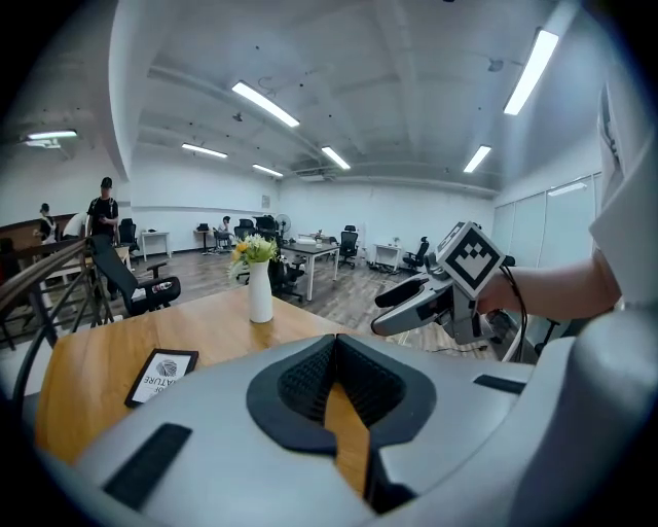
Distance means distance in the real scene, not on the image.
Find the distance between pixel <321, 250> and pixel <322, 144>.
3.79 m

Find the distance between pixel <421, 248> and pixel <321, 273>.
3.14 m

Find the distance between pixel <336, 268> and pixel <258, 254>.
3.01 m

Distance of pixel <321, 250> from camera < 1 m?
Nope

